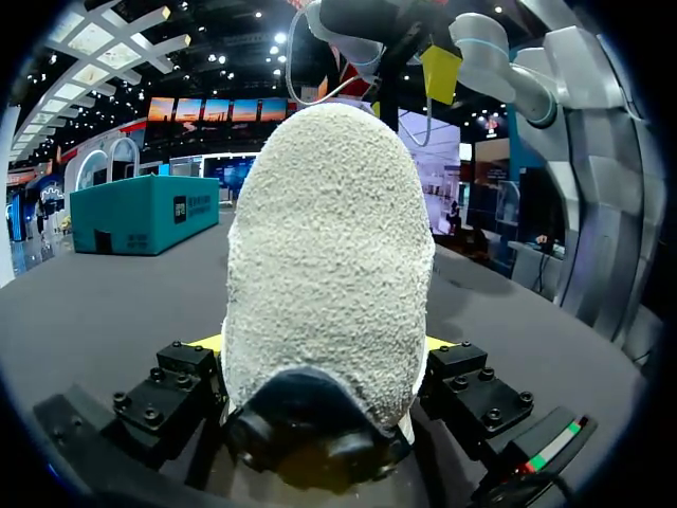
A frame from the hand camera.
What's the depth of pixel (x=240, y=125) in this frame (m)? No need to be exact.
4.7

What's the depth of pixel (x=295, y=72) in this frame (m)? No need to be exact.
4.1

What's the depth of pixel (x=254, y=122) in this frame (m)? No need to be exact.
4.8

What's the depth of pixel (x=243, y=137) in this frame (m)? No need to be exact.
4.9

